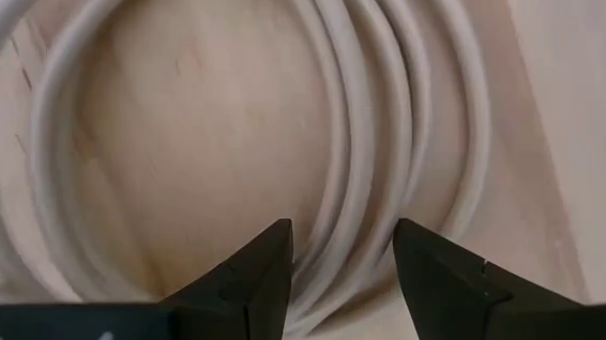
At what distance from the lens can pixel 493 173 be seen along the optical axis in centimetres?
11.0

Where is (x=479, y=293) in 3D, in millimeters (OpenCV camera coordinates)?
(32, 22, 60)

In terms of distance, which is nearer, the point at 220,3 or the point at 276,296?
the point at 276,296

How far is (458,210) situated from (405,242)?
28 millimetres

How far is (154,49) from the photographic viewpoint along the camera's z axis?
10.9 centimetres

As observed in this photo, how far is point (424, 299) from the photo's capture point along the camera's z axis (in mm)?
83

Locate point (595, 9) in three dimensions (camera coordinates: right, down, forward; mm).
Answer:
(91, -50, 104)

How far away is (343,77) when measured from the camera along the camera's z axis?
103 millimetres

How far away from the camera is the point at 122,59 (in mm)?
110

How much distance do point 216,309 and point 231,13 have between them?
87 mm

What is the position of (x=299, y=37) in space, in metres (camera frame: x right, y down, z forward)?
(-0.001, -0.041, 0.107)

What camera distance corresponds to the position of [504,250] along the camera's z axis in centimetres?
11.3

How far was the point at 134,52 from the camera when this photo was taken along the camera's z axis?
109 mm

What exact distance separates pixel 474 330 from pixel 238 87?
8.9 cm

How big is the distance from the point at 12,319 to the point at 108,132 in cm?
8.8

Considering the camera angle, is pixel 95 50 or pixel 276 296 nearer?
pixel 276 296

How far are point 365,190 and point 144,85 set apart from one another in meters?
0.08

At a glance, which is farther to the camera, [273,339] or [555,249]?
[555,249]

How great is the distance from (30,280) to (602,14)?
7.95 inches

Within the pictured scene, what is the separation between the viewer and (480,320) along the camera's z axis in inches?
2.35

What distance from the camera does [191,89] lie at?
110 millimetres
